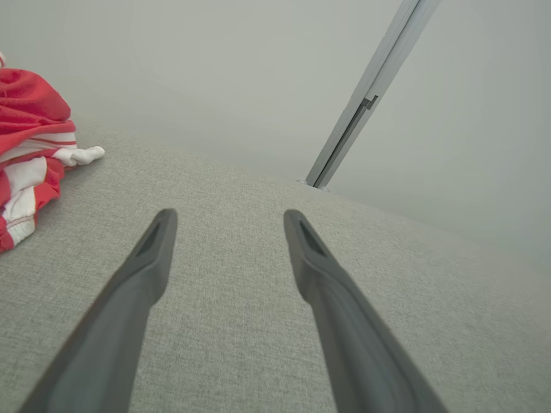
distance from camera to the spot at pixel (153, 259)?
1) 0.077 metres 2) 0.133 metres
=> 1)
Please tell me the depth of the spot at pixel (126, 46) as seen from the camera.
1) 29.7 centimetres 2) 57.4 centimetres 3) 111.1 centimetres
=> 2)
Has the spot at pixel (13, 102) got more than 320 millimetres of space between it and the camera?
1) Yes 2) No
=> 2)
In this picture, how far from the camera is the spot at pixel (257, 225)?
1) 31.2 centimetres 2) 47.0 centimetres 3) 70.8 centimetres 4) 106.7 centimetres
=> 1)
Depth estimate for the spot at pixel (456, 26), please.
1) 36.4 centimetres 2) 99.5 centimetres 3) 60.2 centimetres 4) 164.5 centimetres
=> 3)
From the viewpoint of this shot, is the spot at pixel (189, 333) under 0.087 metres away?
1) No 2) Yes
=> 1)
